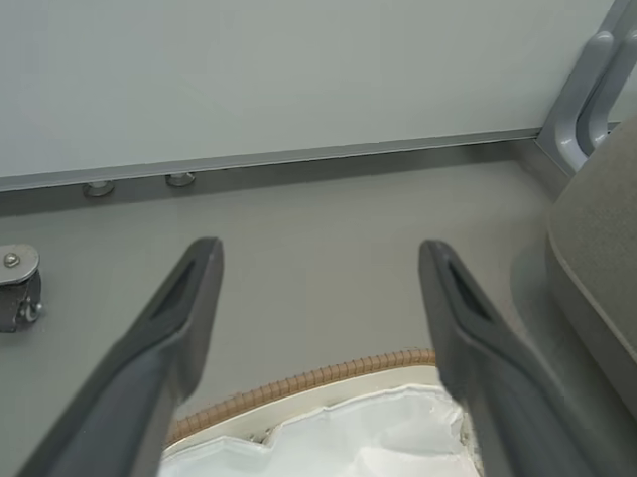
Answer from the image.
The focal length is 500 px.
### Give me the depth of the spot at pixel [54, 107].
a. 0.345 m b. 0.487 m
b

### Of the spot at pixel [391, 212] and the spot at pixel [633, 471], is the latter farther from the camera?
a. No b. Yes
a

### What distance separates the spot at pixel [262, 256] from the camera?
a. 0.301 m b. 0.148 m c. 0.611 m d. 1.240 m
c

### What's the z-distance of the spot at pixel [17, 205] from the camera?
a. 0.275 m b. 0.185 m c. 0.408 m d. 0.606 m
d

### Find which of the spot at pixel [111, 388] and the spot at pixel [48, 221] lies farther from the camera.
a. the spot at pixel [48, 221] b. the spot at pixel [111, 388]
a

